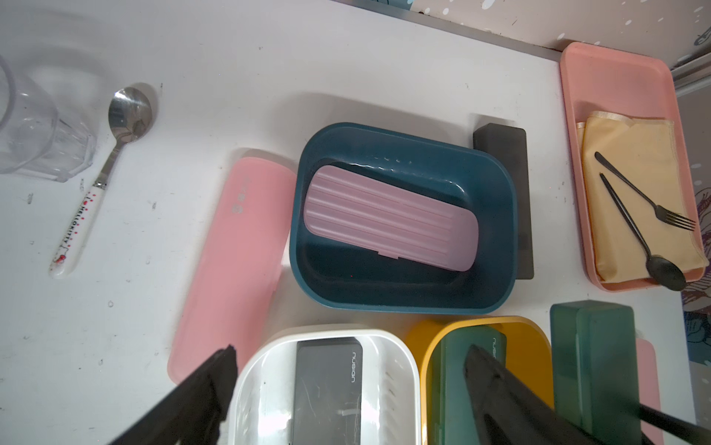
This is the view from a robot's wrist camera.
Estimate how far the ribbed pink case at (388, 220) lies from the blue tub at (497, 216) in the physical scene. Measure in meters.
Approximately 0.131 m.
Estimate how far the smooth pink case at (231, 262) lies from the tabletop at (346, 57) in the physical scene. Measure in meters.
Approximately 0.274 m.
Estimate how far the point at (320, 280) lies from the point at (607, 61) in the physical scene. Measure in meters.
Approximately 0.620 m.
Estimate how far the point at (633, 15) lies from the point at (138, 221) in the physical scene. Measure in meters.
Approximately 0.761 m.
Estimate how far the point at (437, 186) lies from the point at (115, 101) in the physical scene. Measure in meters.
Approximately 0.359 m.
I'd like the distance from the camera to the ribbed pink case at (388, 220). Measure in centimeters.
Approximately 28.2 cm.
